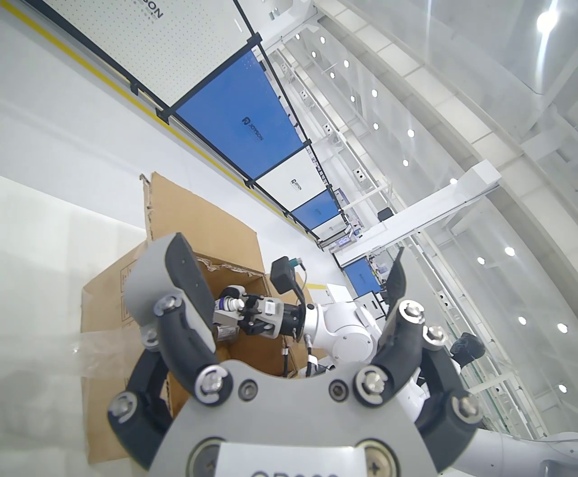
From this vantage point, how far off is the point at (207, 108)?
A) 5.3 m B) 8.1 m C) 3.4 m D) 2.3 m
D
Looking from the camera, how much further away is the point at (218, 145) than the point at (180, 166)?
A) 0.8 m B) 1.4 m
A
Not the pixel distance, the real one: how far is the point at (331, 334) from the point at (218, 145)?
A) 2.9 m B) 10.9 m C) 5.6 m D) 1.5 m
A
